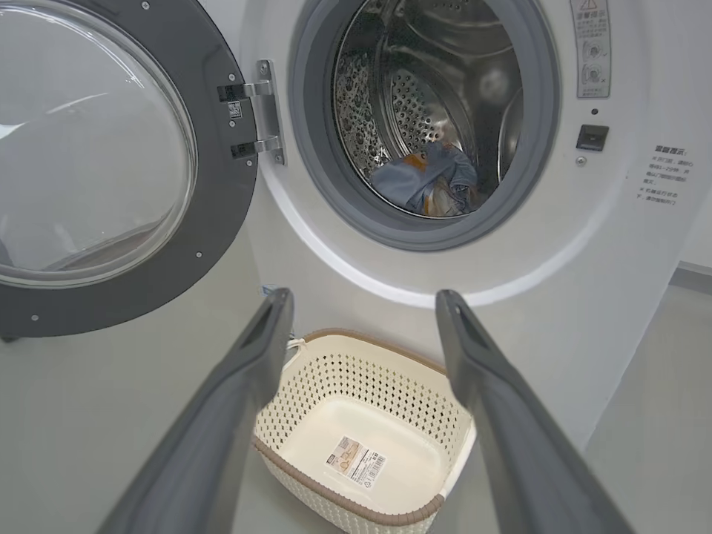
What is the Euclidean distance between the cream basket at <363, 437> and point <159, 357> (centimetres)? 46.3
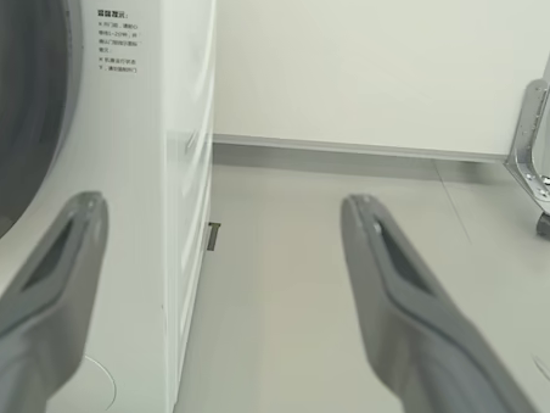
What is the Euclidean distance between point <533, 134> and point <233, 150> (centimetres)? 55.7
